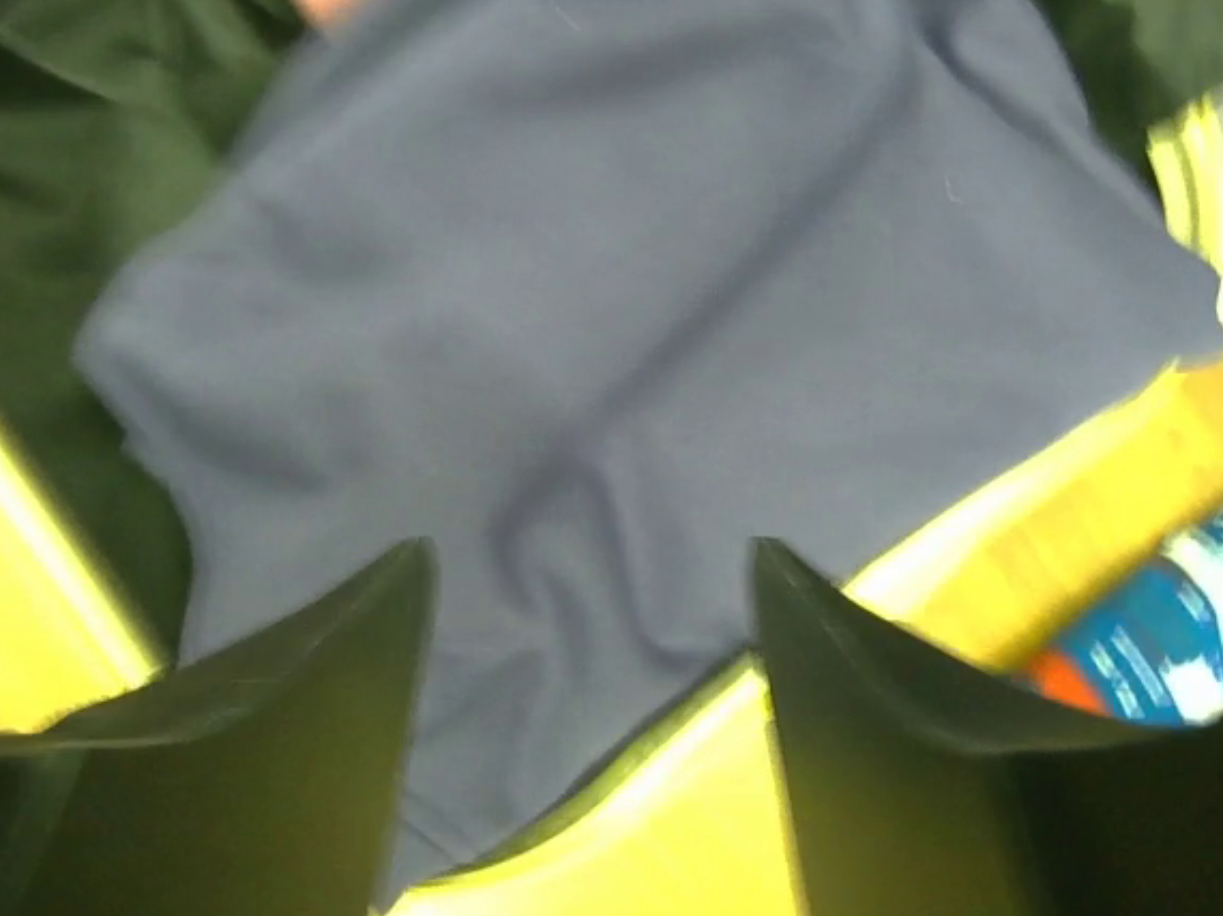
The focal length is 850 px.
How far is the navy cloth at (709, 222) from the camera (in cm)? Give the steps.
Real size ≈ 32.9 cm
Endpoints: (195, 577), (1029, 2)
Size in the image = √((1029 − 195)² + (577 − 2)²) = 1013 px
Distance from the camera = focal length × real size ÷ size in the image = 850 × 32.9 ÷ 1013 = 27.6 cm
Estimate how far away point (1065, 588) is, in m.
0.403
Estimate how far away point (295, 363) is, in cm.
24.8
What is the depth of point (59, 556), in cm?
23.6
